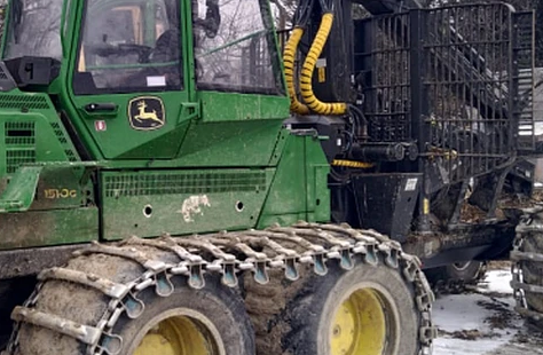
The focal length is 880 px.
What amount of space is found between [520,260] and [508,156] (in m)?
0.98

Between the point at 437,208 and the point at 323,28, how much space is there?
2101 mm

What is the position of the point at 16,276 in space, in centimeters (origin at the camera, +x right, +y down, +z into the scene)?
(-137, 54, 465)

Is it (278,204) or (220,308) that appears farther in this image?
(278,204)

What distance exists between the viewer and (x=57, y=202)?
4.75 meters

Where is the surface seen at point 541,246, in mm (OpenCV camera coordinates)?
(2363, 607, 8144)

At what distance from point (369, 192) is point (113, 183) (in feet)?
10.3

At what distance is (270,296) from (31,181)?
1.60 metres

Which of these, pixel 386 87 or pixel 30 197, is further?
pixel 386 87

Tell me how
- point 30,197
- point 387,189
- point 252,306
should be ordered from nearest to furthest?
point 30,197 → point 252,306 → point 387,189

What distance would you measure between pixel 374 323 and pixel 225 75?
1909 millimetres

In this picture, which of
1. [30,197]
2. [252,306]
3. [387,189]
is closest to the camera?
[30,197]

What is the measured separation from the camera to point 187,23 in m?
5.16

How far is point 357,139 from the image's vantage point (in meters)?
7.92

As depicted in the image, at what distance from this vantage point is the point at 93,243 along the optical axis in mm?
4774

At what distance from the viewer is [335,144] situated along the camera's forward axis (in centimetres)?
715

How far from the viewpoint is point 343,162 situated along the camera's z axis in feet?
25.3

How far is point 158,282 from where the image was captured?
4316mm

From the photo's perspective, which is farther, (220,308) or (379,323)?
(379,323)

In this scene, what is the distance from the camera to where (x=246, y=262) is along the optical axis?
487 centimetres

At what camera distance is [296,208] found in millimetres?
6210

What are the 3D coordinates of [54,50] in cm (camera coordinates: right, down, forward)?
(-123, -72, 490)

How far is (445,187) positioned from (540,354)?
161cm
